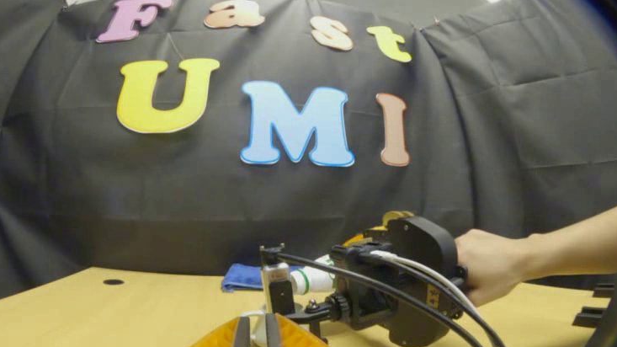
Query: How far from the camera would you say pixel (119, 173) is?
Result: 64.9 centimetres.
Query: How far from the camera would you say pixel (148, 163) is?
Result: 68.6 centimetres.
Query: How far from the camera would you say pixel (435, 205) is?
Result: 99.2 centimetres.
